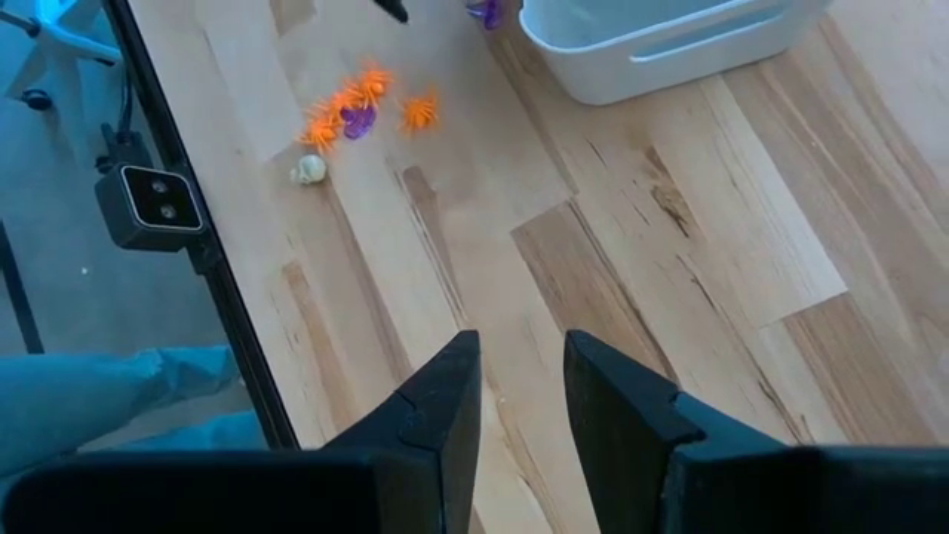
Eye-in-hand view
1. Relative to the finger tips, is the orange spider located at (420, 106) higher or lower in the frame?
Higher
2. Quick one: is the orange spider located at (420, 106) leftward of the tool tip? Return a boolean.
True
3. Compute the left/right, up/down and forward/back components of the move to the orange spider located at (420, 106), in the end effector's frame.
Left 4.9 cm; up 4.5 cm; forward 20.9 cm
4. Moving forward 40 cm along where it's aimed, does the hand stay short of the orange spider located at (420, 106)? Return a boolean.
False
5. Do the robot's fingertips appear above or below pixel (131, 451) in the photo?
Above
